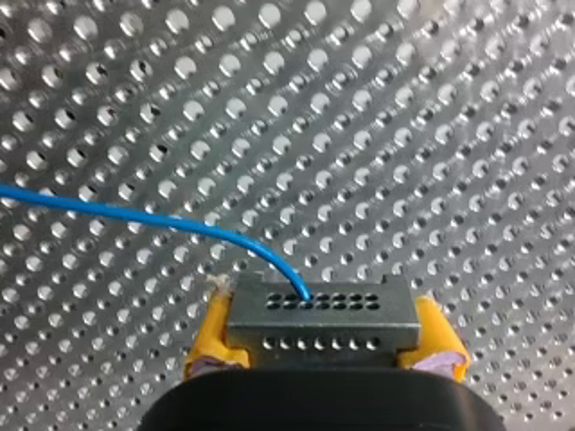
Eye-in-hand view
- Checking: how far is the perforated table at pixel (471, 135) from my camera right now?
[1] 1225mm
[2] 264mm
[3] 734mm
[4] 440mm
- 2
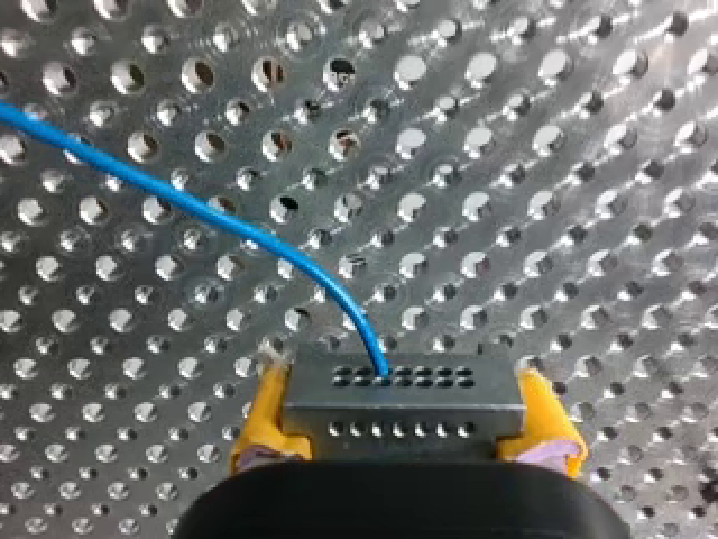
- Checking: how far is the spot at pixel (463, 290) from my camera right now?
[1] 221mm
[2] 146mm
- 1
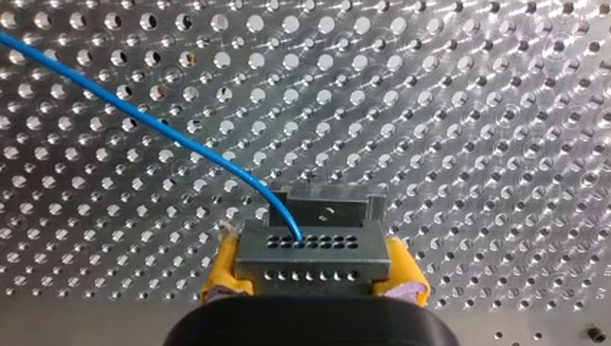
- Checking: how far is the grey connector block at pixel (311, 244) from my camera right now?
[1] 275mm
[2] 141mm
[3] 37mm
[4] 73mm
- 2
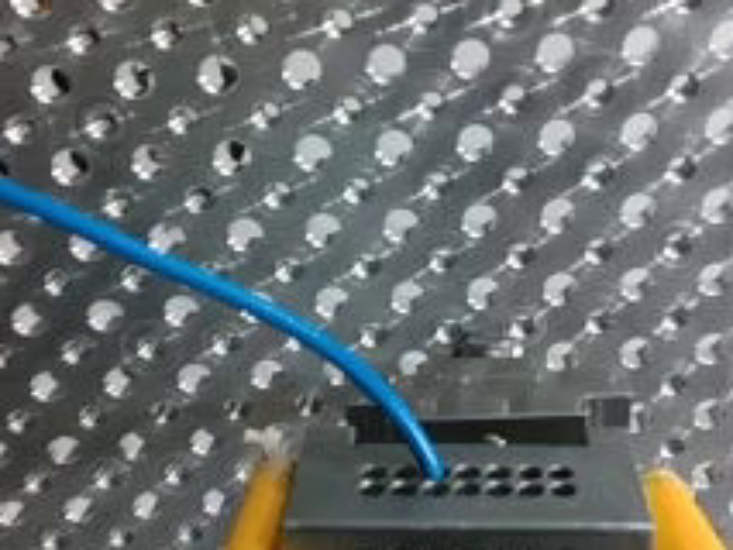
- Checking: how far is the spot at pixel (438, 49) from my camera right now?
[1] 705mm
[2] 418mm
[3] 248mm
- 3
